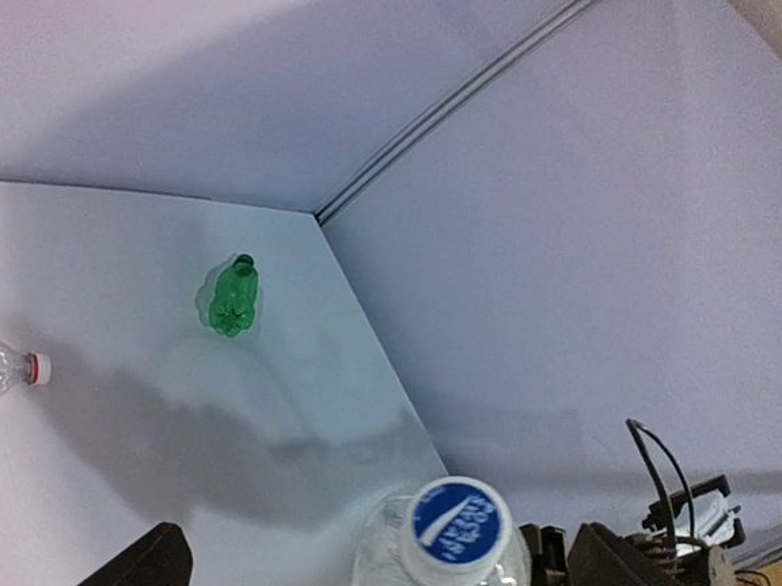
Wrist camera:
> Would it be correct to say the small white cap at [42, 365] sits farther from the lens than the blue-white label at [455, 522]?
yes
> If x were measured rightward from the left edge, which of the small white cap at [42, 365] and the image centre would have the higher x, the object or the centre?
the centre
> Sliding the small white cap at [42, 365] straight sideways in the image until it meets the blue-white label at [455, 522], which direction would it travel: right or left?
right
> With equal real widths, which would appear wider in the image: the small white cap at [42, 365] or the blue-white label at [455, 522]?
the blue-white label
